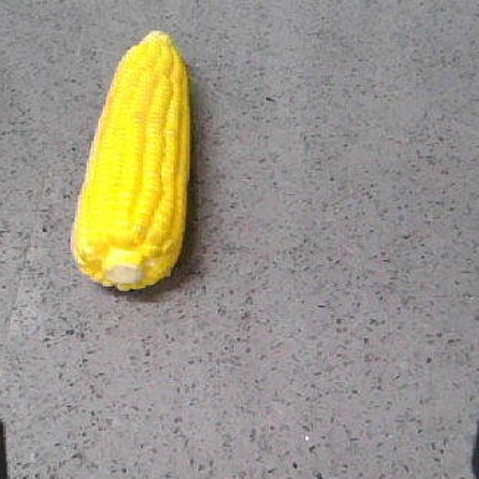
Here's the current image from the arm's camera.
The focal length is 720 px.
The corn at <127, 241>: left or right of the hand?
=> Going by the photo, left.
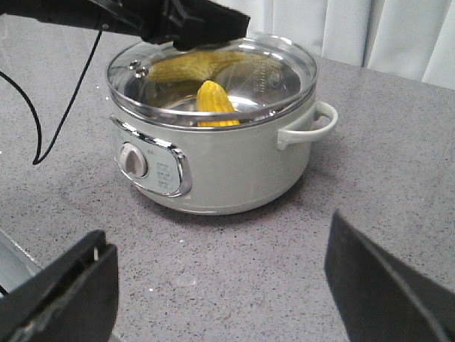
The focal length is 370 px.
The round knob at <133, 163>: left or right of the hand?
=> Going by the photo, left.
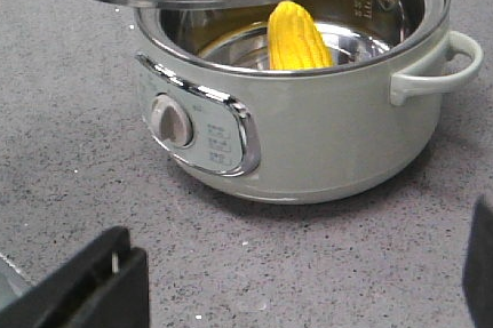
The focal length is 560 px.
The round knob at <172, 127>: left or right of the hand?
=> Going by the photo, left.
